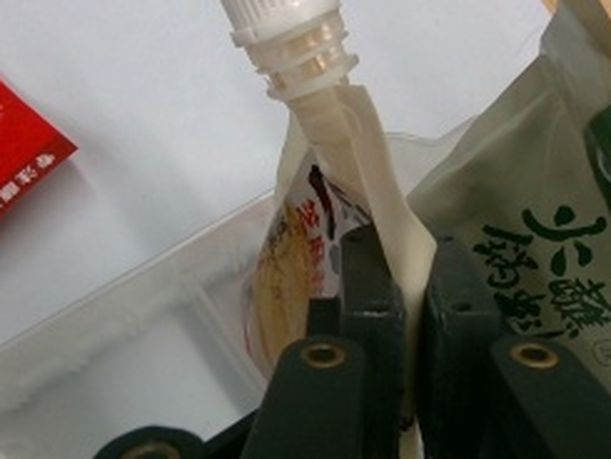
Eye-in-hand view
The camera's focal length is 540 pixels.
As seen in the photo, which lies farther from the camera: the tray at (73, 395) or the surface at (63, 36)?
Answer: The surface at (63, 36)
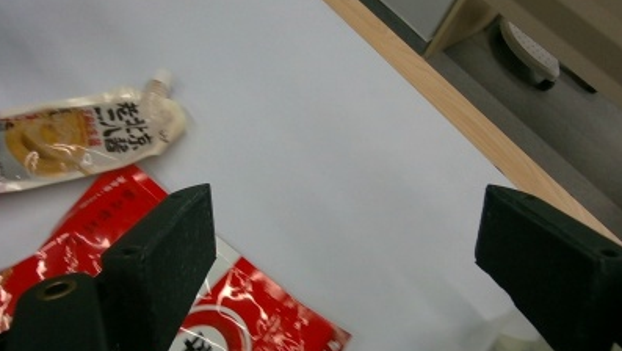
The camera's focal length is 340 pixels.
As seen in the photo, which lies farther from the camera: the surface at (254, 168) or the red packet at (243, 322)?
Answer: The surface at (254, 168)
